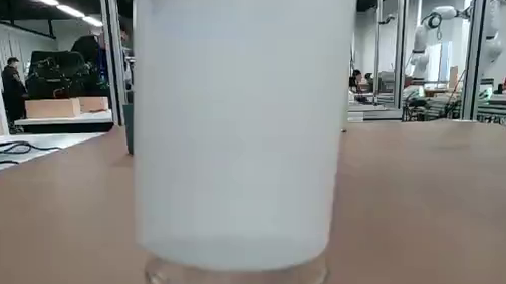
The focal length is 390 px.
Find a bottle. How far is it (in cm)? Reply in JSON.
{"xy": [242, 22], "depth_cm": 9.8}
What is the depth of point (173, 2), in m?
0.100
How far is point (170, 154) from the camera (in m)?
0.109
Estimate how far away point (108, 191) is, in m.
0.517
